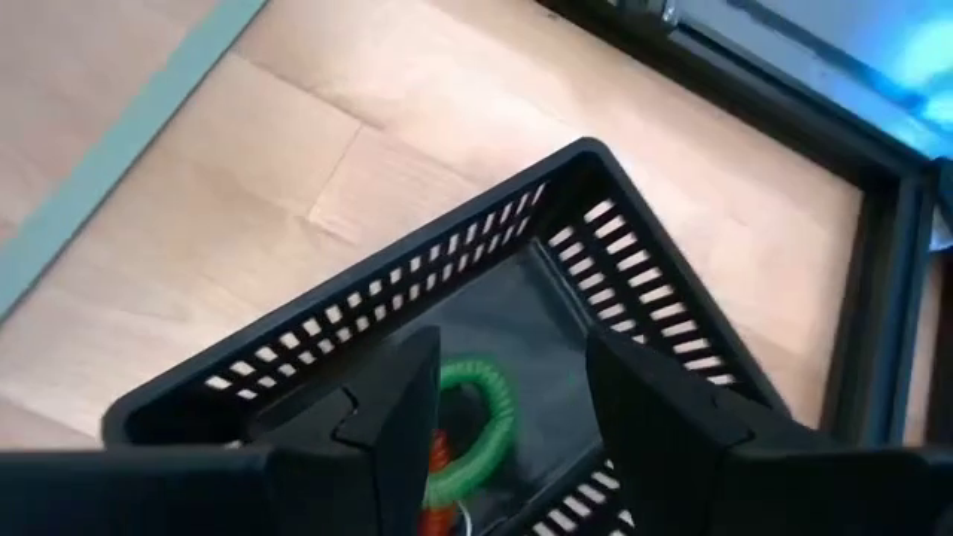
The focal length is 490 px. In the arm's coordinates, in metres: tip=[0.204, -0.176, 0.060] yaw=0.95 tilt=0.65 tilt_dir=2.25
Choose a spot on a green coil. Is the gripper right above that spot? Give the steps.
Green coil: pixel (451, 484)
Spot straight below the gripper: (465, 365)
Offset right in the image ≈ -0.006 m
Offset up in the image ≈ -0.038 m
Image right, in the arm's axes = (cos(yaw), sin(yaw)) = (cos(0.95), sin(0.95)) = (0.582, 0.813)
Image up, in the arm's axes = (-sin(yaw), cos(yaw)) = (-0.813, 0.582)
Move = offset right × image right + offset up × image up = -0.006 × (0.582, 0.813) + (-0.038) × (-0.813, 0.582) = (0.027, -0.027) m
New position = tip + move = (0.204, -0.176) + (0.027, -0.027) = (0.231, -0.203) m
Length of the move = √(0.027² + (-0.027)²) = 0.038 m
Lined up (within 0.02 m)? 0.038 ≥ 0.02, so no
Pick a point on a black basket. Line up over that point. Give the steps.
Black basket: pixel (551, 259)
Spot straight below the gripper: (465, 365)
Offset right in the image ≈ 0.035 m
Offset up in the image ≈ 0.042 m
Image right, in the arm's axes = (cos(yaw), sin(yaw)) = (cos(0.95), sin(0.95)) = (0.582, 0.813)
Image up, in the arm's axes = (-sin(yaw), cos(yaw)) = (-0.813, 0.582)
Move = offset right × image right + offset up × image up = 0.035 × (0.582, 0.813) + 0.042 × (-0.813, 0.582) = (-0.014, 0.053) m
New position = tip + move = (0.204, -0.176) + (-0.014, 0.053) = (0.190, -0.123) m
Length of the move = √((-0.014)² + 0.053²) = 0.055 m
Lined up before the move (within 0.02 m)? 0.055 ≥ 0.02, so no
